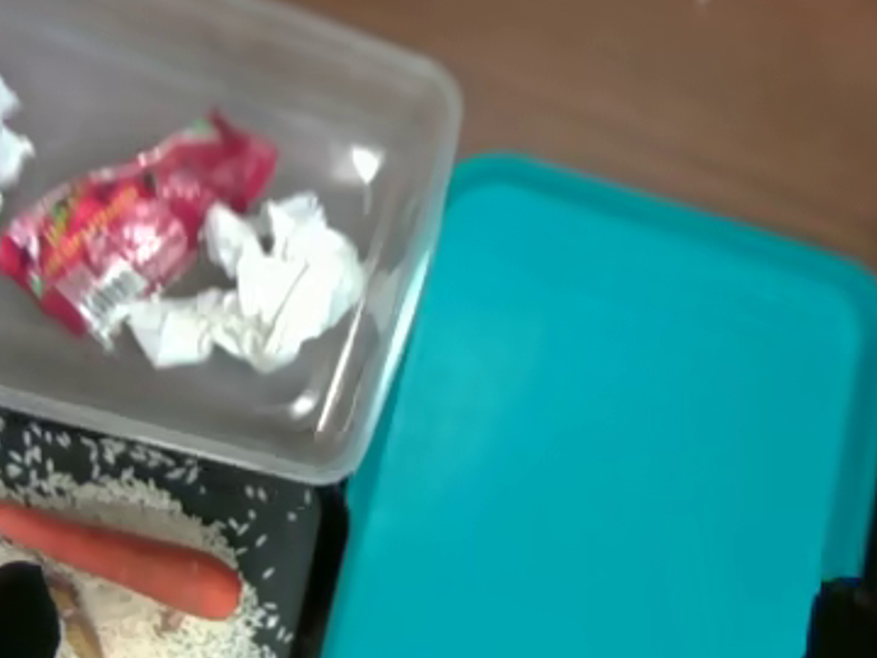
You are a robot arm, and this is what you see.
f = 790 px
Someone facing the camera is told to glance toward the teal tray located at (612, 491). With 12 o'clock straight ahead, should they glance nearer 9 o'clock or 3 o'clock?
[A] 9 o'clock
[B] 3 o'clock
[A] 9 o'clock
Hit the teal tray located at (612, 491) from its right side, as seen in the image: would it move toward the picture's middle?
[A] yes
[B] no
[A] yes
